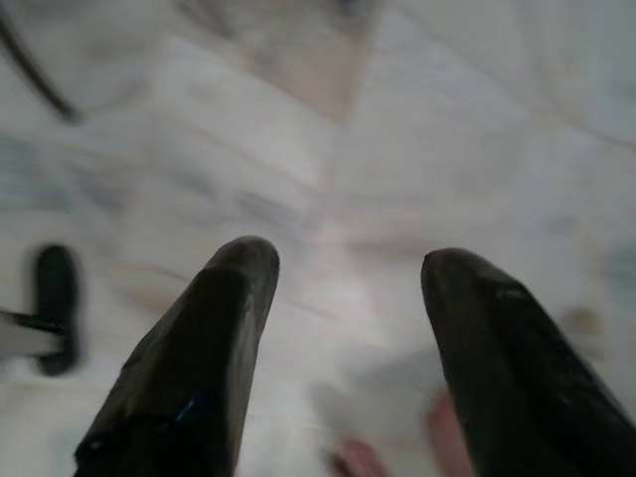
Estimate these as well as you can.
Check: the surface at (616,79) nearer than 2 m to camera?
Answer: yes
How far from the surface at (430,62) is the surface at (616,79) in meters? Tell me briefly.
Answer: Looks like 0.398 m.
In this picture, how far from the camera is the surface at (430,62) in meters? Answer in a sentence.
Answer: That's 0.751 m.
What's the range from the camera to the surface at (618,341) in meters? Tell me briefly.
Answer: Roughly 0.809 m.
Judge whether the surface at (56,277) lies more than 0.3 m away from the camera.
Answer: yes
Camera distance of the surface at (471,133) in meters? Tell me briefly.
Answer: Estimated at 0.767 m.
Q: distance between the surface at (310,17) and the surface at (56,277) in meters? Tell me briefly.
Answer: Looks like 0.589 m.
